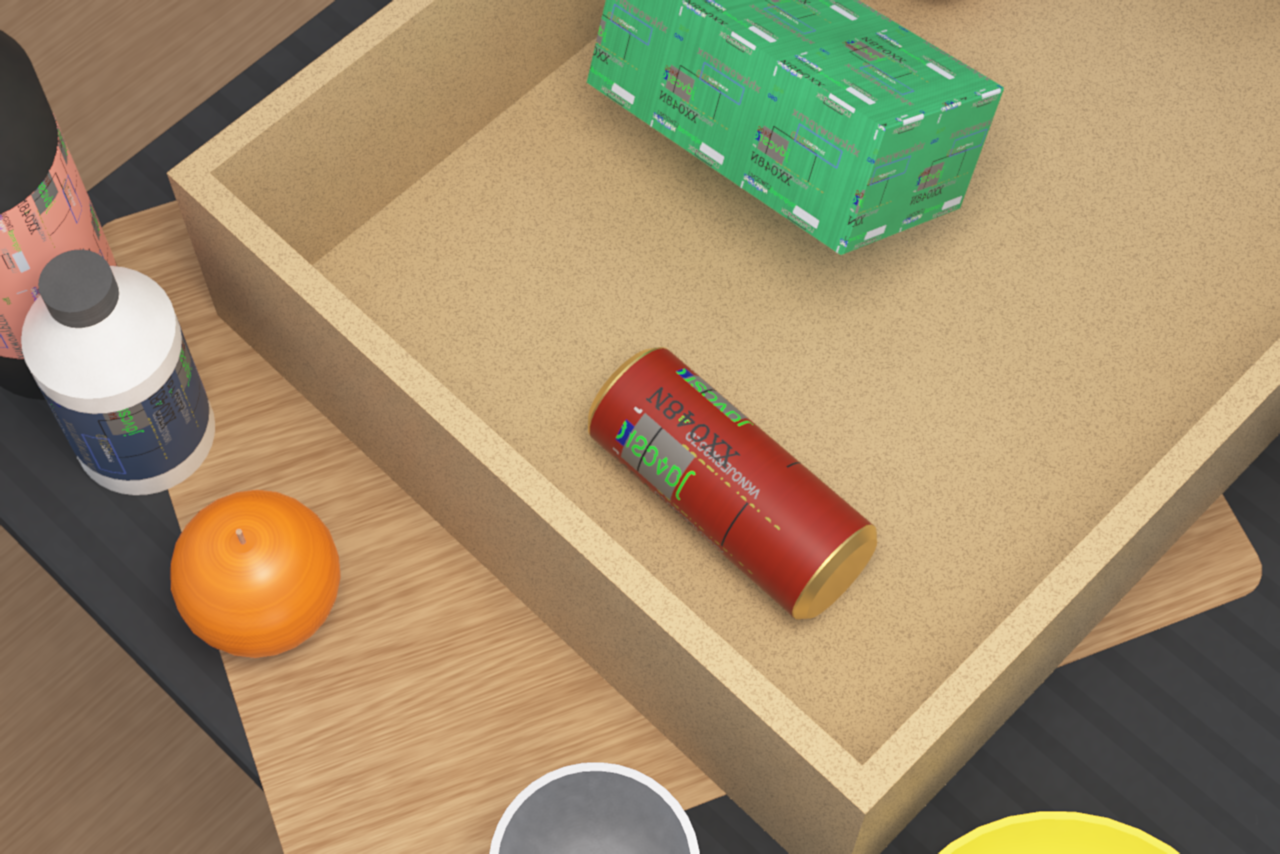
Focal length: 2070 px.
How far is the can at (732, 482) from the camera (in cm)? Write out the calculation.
Actual span ≈ 13.9 cm
Edge pixels: (610, 376), (849, 585)
Span in the image = √((849 − 610)² + (585 − 376)²) = 317 px
Distance = focal length × actual span ÷ span in the image = 2070 × 13.9 ÷ 317 = 90.8 cm
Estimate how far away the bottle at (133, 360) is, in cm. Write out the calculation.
Actual span ≈ 6.3 cm
Edge pixels: (49, 403), (183, 336)
Span in the image = √((183 − 49)² + (403 − 336)²) = 150 px
Distance = focal length × actual span ÷ span in the image = 2070 × 6.3 ÷ 150 = 86.9 cm
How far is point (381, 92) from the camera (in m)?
0.946
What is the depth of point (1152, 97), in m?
1.049
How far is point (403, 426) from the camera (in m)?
0.875
